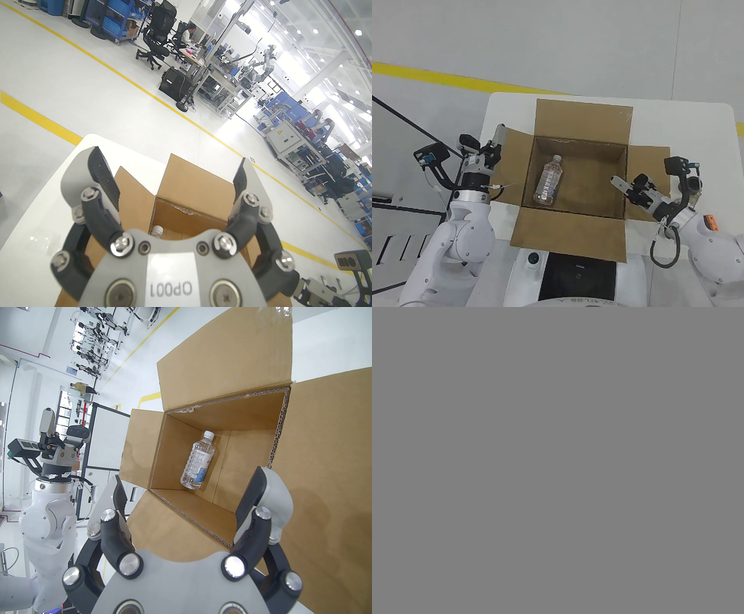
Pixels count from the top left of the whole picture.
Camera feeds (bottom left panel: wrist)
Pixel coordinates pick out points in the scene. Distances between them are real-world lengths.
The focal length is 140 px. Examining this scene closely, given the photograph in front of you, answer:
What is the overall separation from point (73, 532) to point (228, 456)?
44.2 cm

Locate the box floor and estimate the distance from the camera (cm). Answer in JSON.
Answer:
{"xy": [248, 451], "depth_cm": 36.2}

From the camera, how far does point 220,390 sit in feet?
0.768

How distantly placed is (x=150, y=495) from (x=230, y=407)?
0.281 metres

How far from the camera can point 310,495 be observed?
0.452 ft

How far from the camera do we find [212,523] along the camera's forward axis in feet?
0.892

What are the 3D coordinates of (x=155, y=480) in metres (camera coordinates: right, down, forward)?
(-0.083, 0.057, 0.416)

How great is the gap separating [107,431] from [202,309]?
2.199 m

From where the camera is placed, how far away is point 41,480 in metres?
0.292

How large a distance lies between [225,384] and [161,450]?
0.247m

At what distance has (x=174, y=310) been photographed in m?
2.318

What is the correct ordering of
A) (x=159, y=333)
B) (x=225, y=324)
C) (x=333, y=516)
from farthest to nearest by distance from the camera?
(x=159, y=333)
(x=225, y=324)
(x=333, y=516)

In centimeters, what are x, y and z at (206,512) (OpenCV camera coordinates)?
(5.1, 11.8, 32.8)

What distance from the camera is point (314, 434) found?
0.138 m

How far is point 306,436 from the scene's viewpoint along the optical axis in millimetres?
144

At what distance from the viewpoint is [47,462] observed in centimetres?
29.1

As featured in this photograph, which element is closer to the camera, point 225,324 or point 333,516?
point 333,516

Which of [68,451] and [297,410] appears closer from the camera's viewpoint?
[297,410]

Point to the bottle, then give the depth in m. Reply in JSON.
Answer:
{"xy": [199, 461], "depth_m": 0.418}
